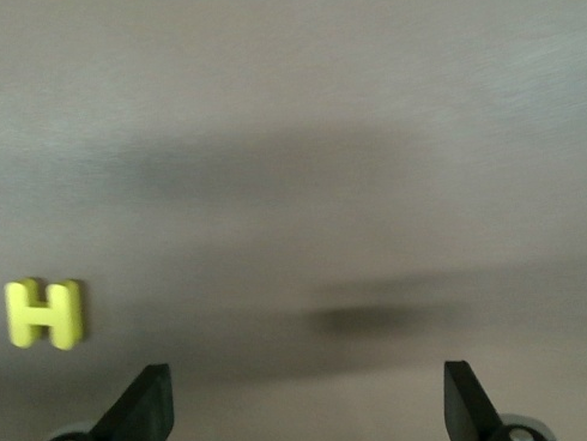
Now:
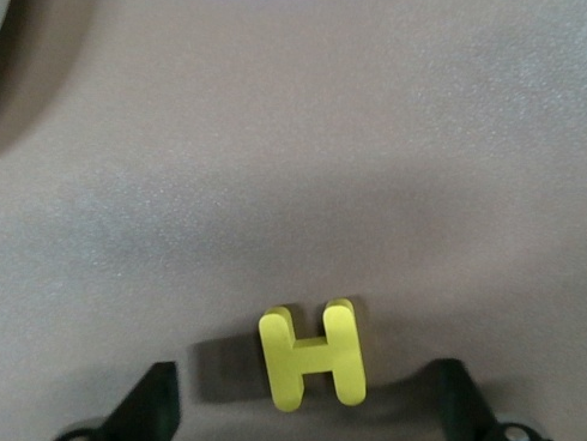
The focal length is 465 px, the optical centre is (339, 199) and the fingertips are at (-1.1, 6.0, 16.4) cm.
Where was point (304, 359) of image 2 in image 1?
[32, 315]
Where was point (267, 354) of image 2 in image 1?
[9, 309]
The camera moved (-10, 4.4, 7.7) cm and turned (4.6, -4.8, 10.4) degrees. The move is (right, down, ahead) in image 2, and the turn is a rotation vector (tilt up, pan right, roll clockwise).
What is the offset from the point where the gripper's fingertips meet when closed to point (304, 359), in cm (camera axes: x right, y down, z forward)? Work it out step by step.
Same point in image 1: (32, 315)
Lens distortion: small
With the camera's turn undone = (32, 315) rotated by (-4.6, 4.8, -10.4) degrees = (106, 398)
Shift in x = 106 - 304 = -198 px
Pixels from centre = 106 - 339 = -233 px
Depth = (focal length × move right - pixels from centre × move ahead) / shift = (465 × (-10) - (-233) × 7.7) / (-198) = (-4650 - (-1794.1)) / (-198) = -2855.9 / (-198) = 14.4 cm
Right of the camera = (x - centre x) × depth / focal length = (304 - 339) × 14.4 / 465 = -1.1 cm
Down from the camera = (y - centre y) × depth / focal length = (359 - 199) × 14.4 / 465 = 5.0 cm
Offset = (right, down, depth) - fingertips = (-1.1, 5.0, 14.4) - (-1.1, 6.0, 16.4) = (0.0, -1.0, -2.0) cm
Between the fingers? maybe
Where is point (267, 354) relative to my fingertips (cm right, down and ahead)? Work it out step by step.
Same point in image 1: (9, 309)
Lens distortion: small
With the camera's turn undone = (9, 309) rotated by (-4.6, 4.8, -10.4) degrees = (84, 396)
Shift in x = 84 - 267 = -183 px
Pixels from centre = 84 - 339 = -255 px
Depth = (focal length × move right - pixels from centre × move ahead) / shift = (465 × (-10) - (-255) × 7.7) / (-183) = (-4650 - (-1963.5)) / (-183) = -2686.5 / (-183) = 14.7 cm
Right of the camera = (x - centre x) × depth / focal length = (267 - 339) × 14.7 / 465 = -2.3 cm
Down from the camera = (y - centre y) × depth / focal length = (354 - 199) × 14.7 / 465 = 4.9 cm
Offset = (right, down, depth) - fingertips = (-2.3, 4.9, 14.7) - (-1.1, 6.0, 16.4) = (-1.2, -1.1, -1.7) cm
Between the fingers? maybe
